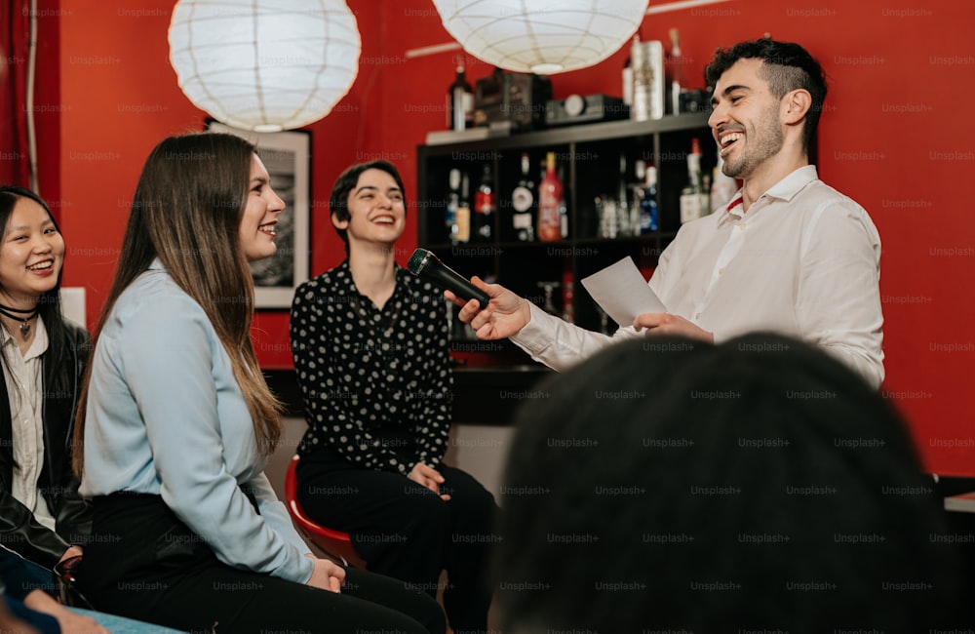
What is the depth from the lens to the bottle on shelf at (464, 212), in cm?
446.1
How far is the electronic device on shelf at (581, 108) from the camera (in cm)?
407.0
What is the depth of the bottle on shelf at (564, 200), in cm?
419.5
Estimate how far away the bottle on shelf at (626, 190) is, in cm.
407.8
